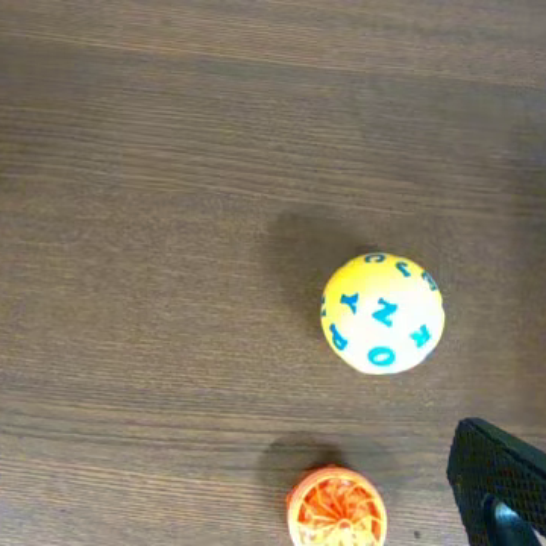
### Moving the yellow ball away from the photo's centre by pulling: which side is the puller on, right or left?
right

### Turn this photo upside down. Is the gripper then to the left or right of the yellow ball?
right

